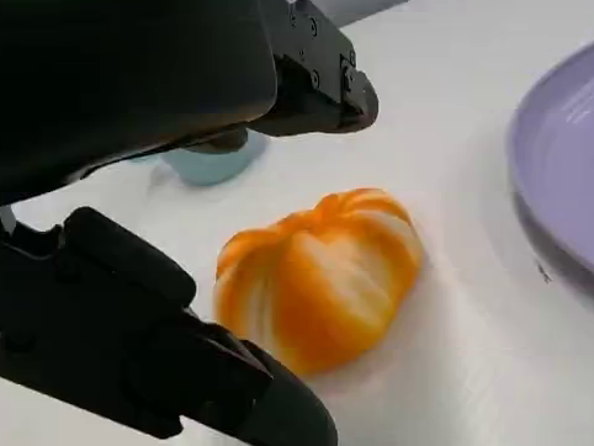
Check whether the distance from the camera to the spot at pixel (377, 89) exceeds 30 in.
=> no
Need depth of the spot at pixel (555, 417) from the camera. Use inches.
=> About 6.8 in from the camera.
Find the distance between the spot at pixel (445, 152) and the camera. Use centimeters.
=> The camera is 28.0 cm from the spot at pixel (445, 152).
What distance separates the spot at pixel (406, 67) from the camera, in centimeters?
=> Close to 35.1 cm.
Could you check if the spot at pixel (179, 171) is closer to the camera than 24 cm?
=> no
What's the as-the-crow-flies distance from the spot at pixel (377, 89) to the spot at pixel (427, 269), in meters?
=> Around 0.163 m.
